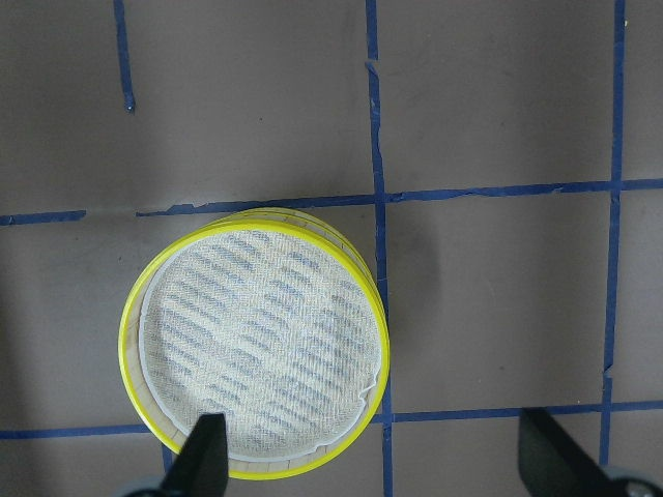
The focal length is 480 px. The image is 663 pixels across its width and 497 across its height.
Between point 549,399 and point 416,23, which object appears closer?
point 416,23

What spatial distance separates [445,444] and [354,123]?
0.357 meters

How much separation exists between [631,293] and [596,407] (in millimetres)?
129

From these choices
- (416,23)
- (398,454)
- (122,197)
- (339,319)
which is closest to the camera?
(339,319)

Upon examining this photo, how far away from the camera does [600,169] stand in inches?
18.77

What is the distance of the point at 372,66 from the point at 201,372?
327 mm

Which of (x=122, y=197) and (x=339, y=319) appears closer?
(x=339, y=319)

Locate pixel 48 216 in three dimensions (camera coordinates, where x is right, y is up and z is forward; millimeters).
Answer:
(-294, 33, 495)

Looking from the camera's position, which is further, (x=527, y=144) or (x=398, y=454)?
(x=398, y=454)

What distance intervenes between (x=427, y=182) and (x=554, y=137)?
13.1cm

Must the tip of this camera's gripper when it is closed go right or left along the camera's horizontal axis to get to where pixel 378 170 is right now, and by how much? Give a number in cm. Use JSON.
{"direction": "right", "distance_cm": 3.3}

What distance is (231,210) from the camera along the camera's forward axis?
490 mm

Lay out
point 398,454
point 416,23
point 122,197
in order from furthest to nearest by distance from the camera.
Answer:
point 398,454, point 122,197, point 416,23

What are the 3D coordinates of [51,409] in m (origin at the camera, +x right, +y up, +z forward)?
(-0.311, -0.178, 0.529)

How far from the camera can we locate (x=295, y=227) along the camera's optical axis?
0.375 metres

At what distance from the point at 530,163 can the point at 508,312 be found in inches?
6.05

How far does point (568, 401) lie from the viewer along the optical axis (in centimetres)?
51.7

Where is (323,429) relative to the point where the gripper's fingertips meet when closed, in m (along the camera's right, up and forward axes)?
(-0.020, -0.100, 0.261)

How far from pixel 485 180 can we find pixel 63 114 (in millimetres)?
425

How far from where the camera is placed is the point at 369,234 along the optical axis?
491mm

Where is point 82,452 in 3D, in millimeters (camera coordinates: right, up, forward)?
(-281, -229, 537)

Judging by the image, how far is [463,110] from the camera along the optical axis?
470 mm

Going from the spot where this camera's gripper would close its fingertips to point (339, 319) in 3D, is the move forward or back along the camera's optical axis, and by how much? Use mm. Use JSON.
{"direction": "forward", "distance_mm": 258}

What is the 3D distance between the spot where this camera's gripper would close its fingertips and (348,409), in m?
0.273

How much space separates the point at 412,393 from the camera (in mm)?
518

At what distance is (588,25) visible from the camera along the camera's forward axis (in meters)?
0.455

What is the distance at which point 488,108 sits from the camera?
469 millimetres
